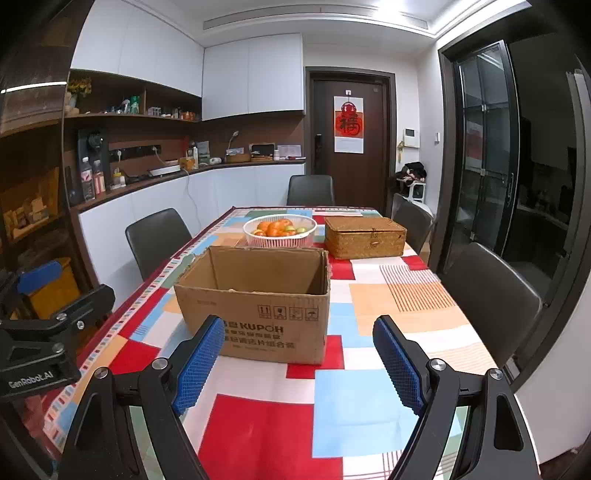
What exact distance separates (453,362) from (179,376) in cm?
44.2

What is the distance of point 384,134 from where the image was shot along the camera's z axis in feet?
7.21

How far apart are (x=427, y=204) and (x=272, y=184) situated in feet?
5.10

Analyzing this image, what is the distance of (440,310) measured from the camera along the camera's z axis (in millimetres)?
453

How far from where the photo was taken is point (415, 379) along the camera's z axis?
0.226 feet

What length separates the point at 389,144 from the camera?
2.16 m

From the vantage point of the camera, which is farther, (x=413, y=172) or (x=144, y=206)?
(x=413, y=172)

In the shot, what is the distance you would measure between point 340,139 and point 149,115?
1945 mm

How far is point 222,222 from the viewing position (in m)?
1.09

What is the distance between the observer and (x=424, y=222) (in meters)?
0.80

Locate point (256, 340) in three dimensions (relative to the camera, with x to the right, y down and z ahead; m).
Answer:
(-0.066, 0.134, 0.332)

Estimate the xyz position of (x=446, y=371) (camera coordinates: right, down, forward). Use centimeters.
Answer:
(5.8, 4.6, 6.7)

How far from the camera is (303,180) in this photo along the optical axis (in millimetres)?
1862

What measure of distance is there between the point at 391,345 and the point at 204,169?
213.7 centimetres

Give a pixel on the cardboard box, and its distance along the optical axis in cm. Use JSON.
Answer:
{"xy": [259, 299], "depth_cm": 29.2}

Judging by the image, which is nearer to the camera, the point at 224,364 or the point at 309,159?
the point at 224,364

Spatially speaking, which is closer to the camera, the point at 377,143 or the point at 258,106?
the point at 258,106

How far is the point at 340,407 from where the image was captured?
0.28 metres
